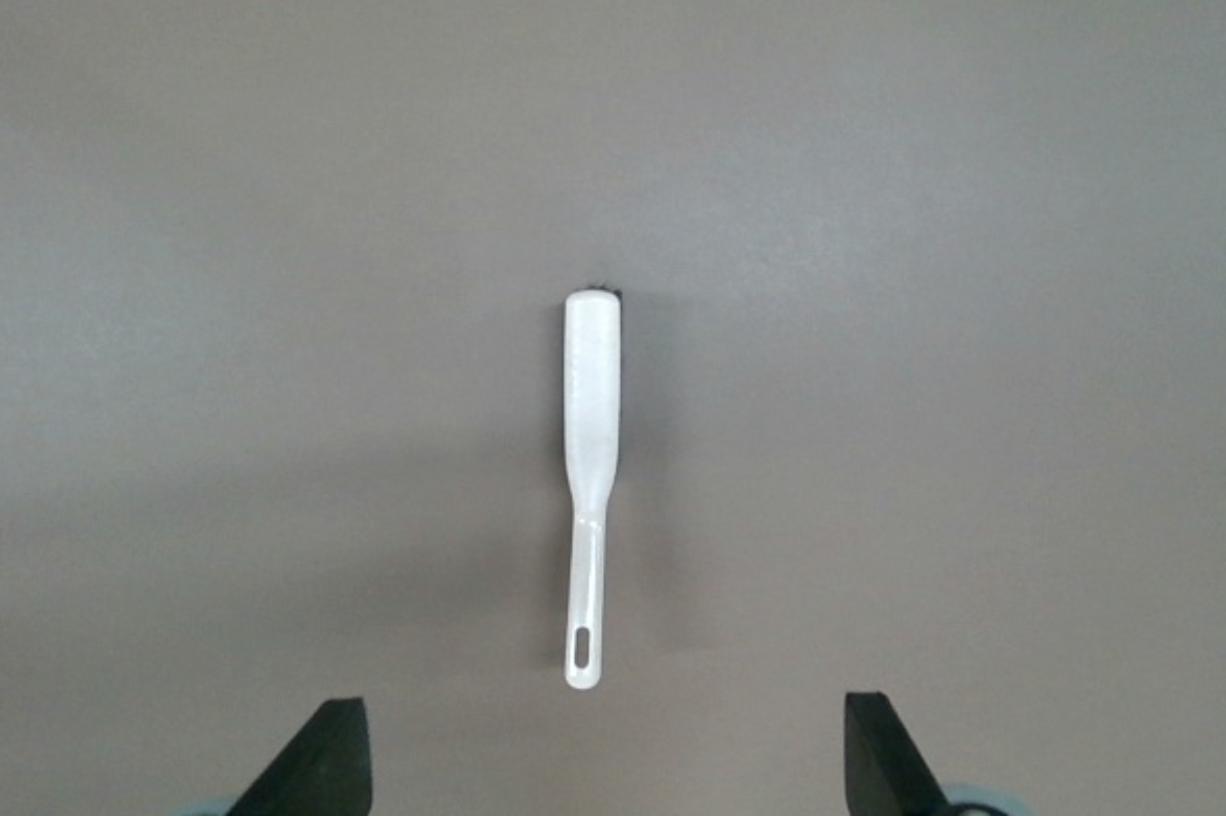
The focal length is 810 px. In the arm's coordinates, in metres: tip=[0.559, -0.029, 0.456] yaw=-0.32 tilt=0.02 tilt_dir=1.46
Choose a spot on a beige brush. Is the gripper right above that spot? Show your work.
Beige brush: pixel (590, 474)
Going straight down, the gripper lands at: (643, 435)
Error right in the picture ≈ -0.037 m
Error up in the picture ≈ -0.020 m
Picture right, in the arm's axes = (cos(yaw), sin(yaw)) = (cos(-0.32), sin(-0.32)) = (0.949, -0.315)
Picture up, in the arm's axes = (-sin(yaw), cos(yaw)) = (0.315, 0.949)
Move = error right × picture right + error up × picture up = -0.037 × (0.949, -0.315) + (-0.020) × (0.315, 0.949) = (-0.041, -0.007) m
New position = tip + move = (0.559, -0.029) + (-0.041, -0.007) = (0.518, -0.036) m
Length of the move = √((-0.041)² + (-0.007)²) = 0.042 m
Lined up (within 0.02 m)? 0.042 ≥ 0.02, so no
